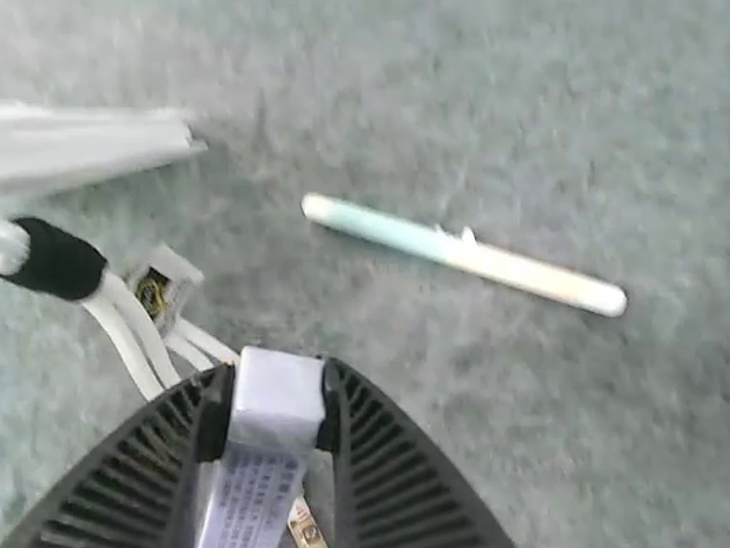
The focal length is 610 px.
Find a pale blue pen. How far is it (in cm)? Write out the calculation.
Pixel: (466, 254)
Opposite edges: (303, 199), (626, 302)
Span in pixels = √((626 - 303)² + (302 - 199)²) = 339 px
Physical span ≈ 15.1 cm
Distance from the camera = focal length × physical span / span in pixels = 610 × 15.1 / 339 = 27.2 cm
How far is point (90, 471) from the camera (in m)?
0.097
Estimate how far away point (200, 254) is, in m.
0.317
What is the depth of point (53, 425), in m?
0.307
